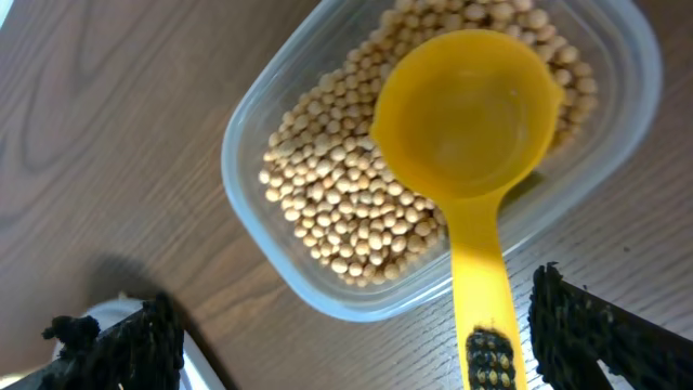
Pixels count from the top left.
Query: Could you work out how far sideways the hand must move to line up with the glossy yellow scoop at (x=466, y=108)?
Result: Right: 2.0in.
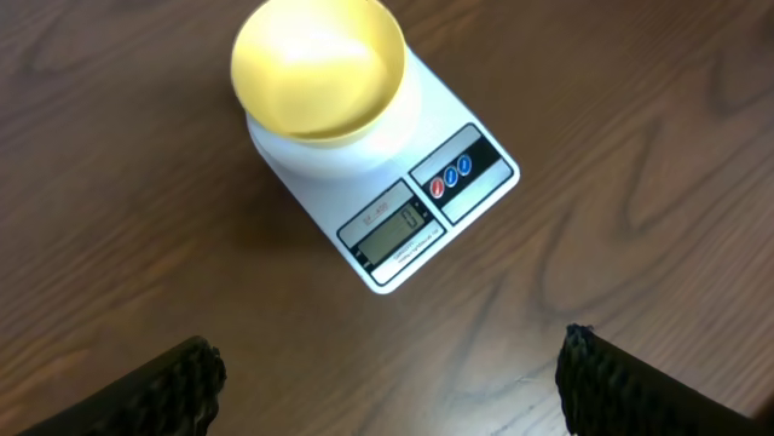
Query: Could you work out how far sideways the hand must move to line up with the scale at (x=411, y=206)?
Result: Right: 0.7in.
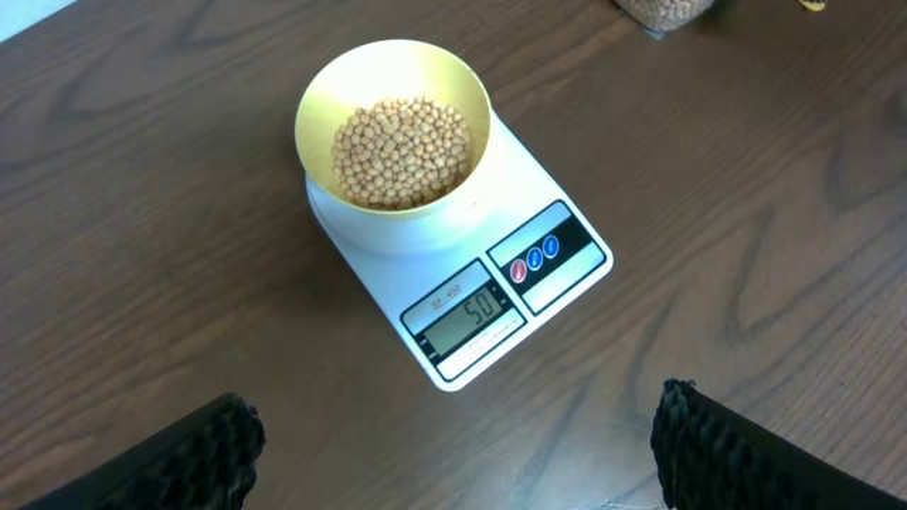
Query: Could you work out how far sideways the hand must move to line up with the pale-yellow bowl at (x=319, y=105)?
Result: Left: 3.4in.
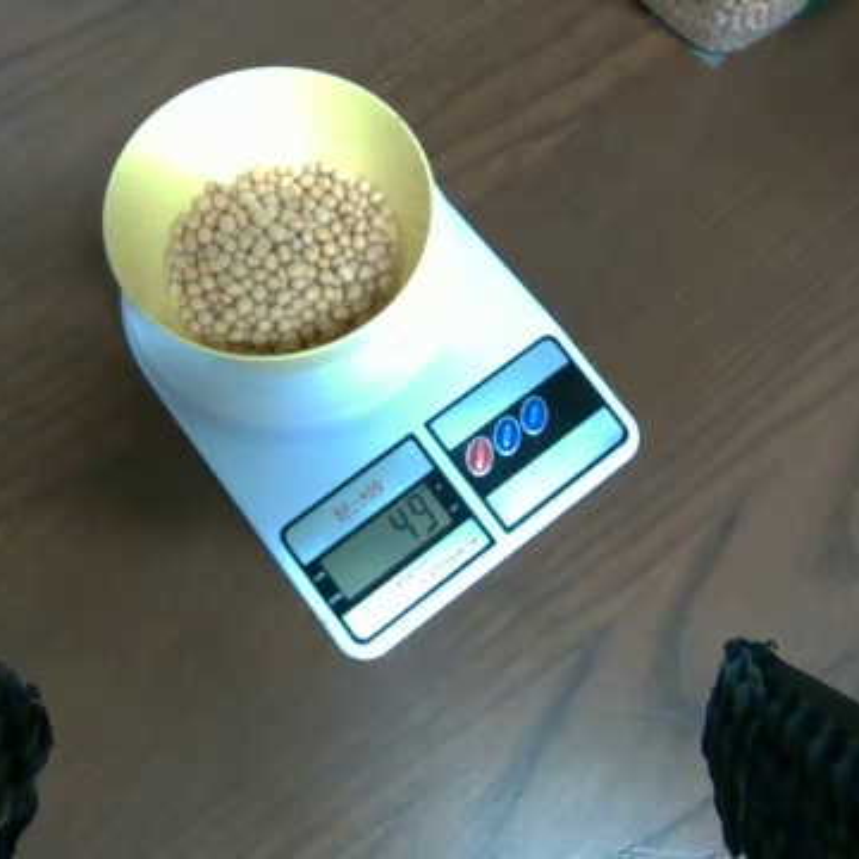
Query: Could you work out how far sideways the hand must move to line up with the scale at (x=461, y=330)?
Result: Right: 1.5in.
